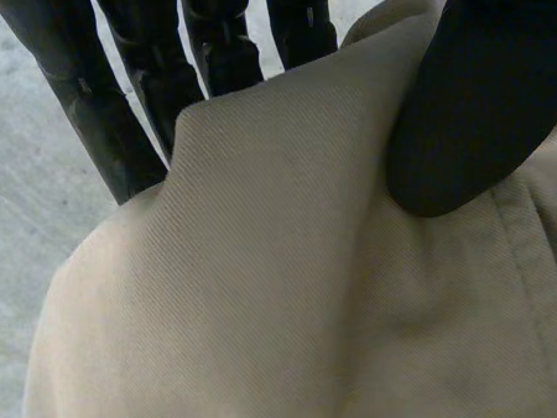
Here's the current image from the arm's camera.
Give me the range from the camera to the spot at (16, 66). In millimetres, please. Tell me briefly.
That's 501 mm.
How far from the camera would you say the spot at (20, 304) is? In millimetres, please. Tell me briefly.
It's 437 mm away.
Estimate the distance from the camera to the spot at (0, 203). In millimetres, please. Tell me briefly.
455 mm, roughly.
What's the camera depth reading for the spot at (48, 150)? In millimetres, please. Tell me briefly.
489 mm.
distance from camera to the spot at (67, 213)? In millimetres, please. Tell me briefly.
Approximately 478 mm.
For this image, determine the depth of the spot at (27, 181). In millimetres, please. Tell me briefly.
471 mm, roughly.
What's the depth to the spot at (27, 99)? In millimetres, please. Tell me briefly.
Somewhere near 495 mm.
